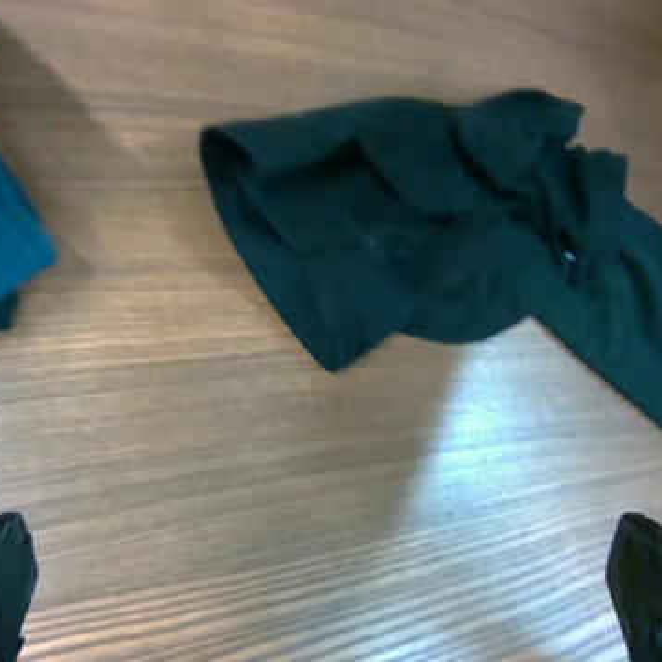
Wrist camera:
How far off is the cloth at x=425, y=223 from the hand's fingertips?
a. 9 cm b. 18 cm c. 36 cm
c
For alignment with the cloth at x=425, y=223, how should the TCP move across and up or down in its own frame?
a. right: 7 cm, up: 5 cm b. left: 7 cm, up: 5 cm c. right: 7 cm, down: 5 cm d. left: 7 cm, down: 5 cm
c
